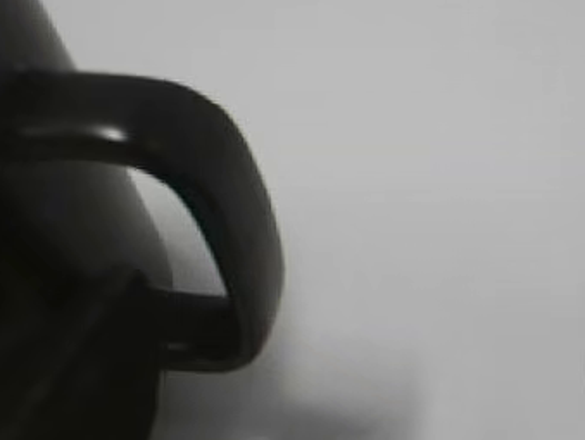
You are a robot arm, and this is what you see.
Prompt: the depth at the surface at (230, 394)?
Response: Its depth is about 6.6 inches.

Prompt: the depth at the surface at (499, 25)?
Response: Its depth is about 9.1 inches.

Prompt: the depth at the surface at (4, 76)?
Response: Its depth is about 4.5 inches.

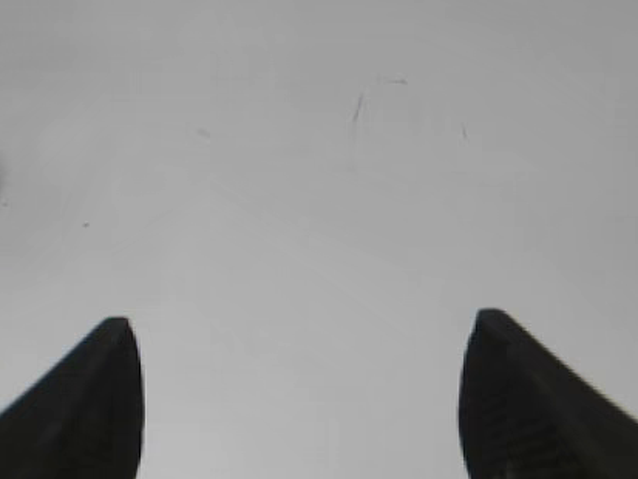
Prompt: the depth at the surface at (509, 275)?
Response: Its depth is about 15.5 inches.

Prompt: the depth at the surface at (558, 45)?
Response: Its depth is about 19.9 inches.

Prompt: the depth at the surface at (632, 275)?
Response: Its depth is about 15.5 inches.

